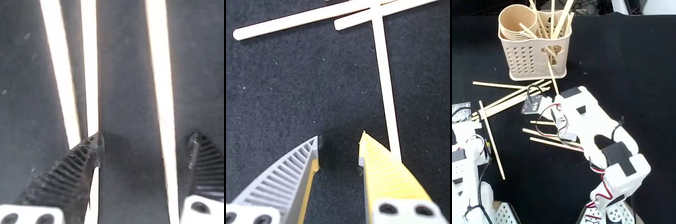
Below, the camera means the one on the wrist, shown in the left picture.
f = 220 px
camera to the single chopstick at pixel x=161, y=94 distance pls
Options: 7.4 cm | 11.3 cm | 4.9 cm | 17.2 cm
11.3 cm
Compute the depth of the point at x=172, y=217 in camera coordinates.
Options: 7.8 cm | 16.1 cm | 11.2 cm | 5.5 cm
16.1 cm
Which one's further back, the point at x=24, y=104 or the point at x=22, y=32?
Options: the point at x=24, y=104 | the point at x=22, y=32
the point at x=24, y=104
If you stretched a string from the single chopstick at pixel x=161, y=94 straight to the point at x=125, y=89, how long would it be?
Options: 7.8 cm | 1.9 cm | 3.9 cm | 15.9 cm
1.9 cm
